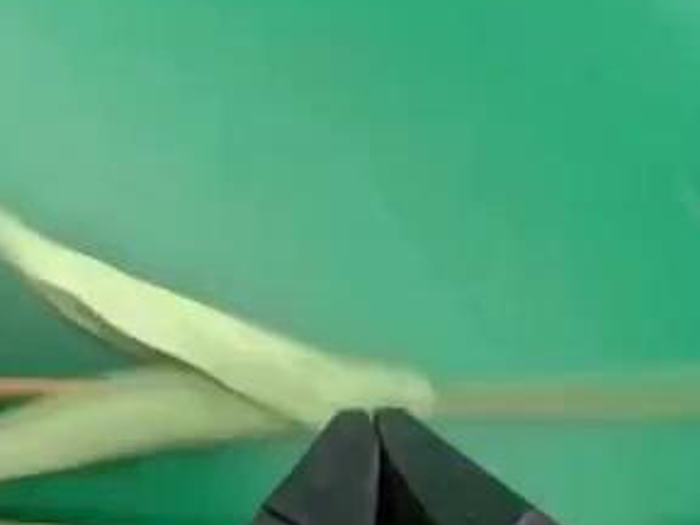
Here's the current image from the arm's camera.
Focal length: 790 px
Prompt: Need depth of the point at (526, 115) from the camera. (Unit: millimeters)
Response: Approximately 209 millimeters

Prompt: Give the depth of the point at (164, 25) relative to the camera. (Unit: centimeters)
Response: Approximately 18.1 centimeters

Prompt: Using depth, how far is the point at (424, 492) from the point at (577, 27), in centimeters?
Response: Approximately 16.9 centimeters

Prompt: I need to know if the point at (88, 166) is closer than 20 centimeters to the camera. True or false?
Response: True

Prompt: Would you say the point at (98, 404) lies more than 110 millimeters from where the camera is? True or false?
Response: True

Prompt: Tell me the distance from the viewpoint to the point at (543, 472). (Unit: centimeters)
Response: Approximately 19.8 centimeters

